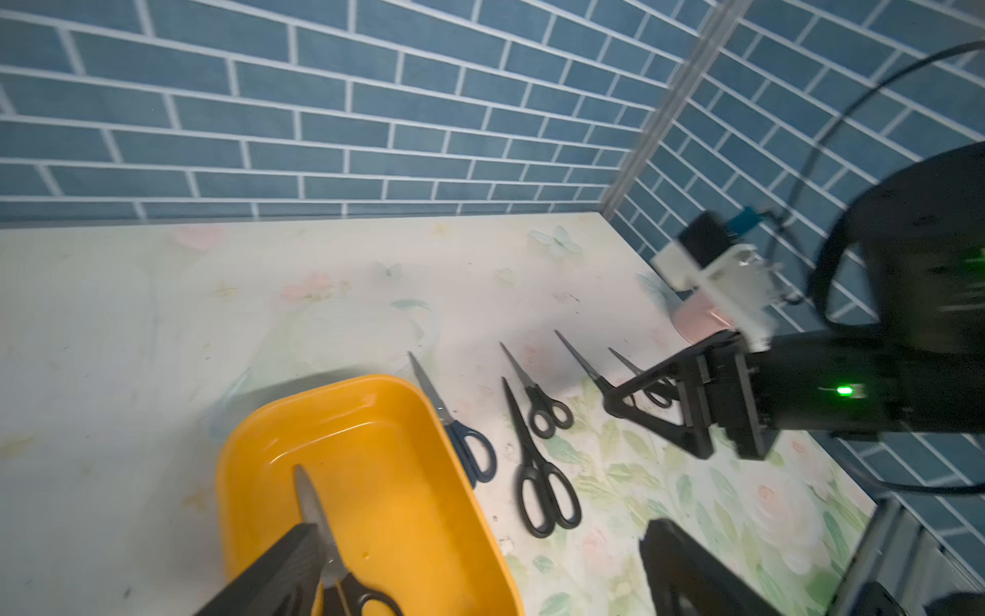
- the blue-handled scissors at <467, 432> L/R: left
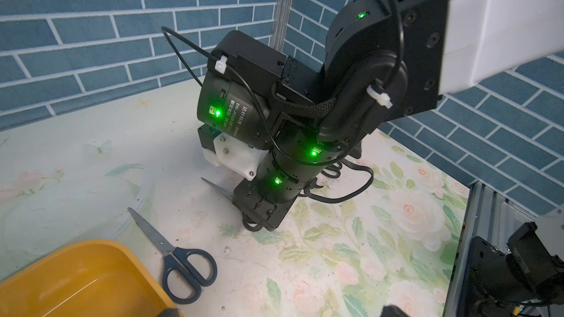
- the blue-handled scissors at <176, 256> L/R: left
